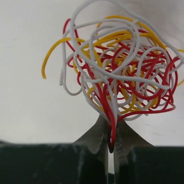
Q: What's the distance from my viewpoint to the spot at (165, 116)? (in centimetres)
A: 21.2 cm
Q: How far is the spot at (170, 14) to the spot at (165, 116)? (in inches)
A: 5.1 in
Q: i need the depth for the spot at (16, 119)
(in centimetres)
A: 33.6 cm
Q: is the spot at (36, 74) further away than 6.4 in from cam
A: yes
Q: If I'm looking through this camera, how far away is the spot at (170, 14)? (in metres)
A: 0.141 m
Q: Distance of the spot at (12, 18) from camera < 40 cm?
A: yes
